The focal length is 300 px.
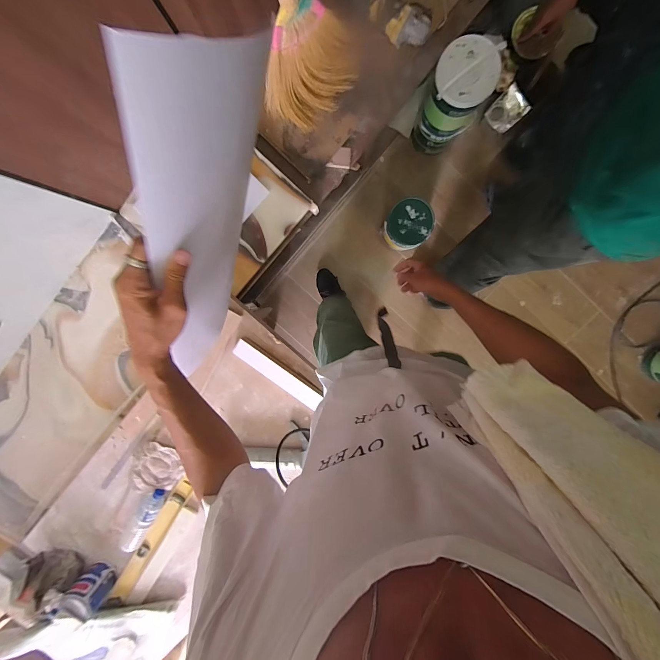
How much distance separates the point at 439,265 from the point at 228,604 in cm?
116.0

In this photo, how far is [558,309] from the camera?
4.449ft

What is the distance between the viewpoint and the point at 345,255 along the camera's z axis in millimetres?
1368

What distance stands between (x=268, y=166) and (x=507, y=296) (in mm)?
1146

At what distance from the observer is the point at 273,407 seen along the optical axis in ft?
2.940

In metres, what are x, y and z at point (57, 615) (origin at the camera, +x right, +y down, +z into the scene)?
(-0.777, 0.815, 0.868)

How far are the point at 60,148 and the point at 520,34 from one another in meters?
1.424

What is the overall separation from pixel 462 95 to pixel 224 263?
2.917 feet

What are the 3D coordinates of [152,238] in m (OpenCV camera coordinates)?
(-0.164, -0.084, 0.281)

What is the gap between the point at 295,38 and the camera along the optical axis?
76.8cm

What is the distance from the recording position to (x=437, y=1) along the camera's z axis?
0.838m

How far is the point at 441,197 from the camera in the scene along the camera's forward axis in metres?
1.318

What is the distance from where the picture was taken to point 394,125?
120.6 cm

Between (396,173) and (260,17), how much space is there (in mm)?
684

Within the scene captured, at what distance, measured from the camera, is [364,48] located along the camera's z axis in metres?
0.856

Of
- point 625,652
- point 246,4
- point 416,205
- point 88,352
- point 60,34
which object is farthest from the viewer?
point 416,205

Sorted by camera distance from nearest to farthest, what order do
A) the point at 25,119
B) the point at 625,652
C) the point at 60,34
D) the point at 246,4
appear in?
the point at 625,652
the point at 60,34
the point at 25,119
the point at 246,4

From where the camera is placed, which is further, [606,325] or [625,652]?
[606,325]

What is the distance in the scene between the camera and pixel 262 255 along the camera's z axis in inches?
35.99

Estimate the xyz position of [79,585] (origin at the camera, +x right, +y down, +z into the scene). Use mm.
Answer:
(-748, 766, 911)

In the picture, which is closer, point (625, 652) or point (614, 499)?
point (625, 652)

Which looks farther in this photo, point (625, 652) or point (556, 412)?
point (556, 412)

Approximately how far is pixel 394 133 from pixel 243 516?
1369 millimetres
